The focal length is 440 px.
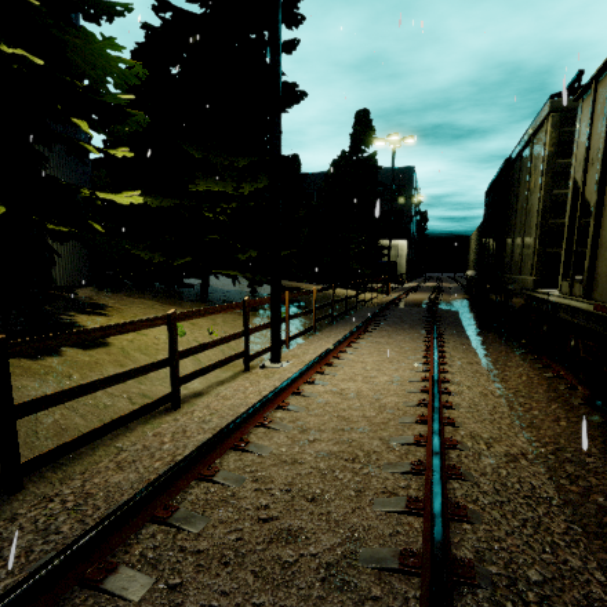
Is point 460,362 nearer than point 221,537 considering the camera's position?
No

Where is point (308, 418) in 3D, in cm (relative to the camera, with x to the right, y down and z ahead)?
(6, 147, 541)

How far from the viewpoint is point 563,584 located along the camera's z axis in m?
2.58

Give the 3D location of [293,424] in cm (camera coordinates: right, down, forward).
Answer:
(-13, 148, 520)

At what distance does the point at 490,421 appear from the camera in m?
5.51

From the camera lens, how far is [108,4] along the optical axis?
878 cm

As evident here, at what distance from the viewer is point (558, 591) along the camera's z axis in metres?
2.51

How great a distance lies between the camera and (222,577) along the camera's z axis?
251 centimetres

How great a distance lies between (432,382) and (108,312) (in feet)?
25.4

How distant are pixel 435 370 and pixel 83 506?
5488 millimetres

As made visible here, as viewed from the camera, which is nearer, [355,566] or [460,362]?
[355,566]

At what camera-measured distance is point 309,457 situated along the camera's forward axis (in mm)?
4268

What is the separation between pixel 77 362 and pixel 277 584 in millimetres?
5322

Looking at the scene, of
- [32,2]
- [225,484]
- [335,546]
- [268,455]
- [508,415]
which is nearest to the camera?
[335,546]

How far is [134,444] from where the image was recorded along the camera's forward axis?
4.77 m

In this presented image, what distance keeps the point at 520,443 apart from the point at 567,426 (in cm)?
81

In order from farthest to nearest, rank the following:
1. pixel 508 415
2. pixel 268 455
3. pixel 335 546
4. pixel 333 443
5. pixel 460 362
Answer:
1. pixel 460 362
2. pixel 508 415
3. pixel 333 443
4. pixel 268 455
5. pixel 335 546

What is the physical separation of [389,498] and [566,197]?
24.3 feet

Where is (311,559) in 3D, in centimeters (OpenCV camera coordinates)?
(5, 167, 270)

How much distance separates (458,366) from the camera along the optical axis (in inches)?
337

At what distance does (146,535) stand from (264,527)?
82 cm

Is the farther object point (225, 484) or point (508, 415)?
point (508, 415)

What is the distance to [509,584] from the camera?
2.50 m
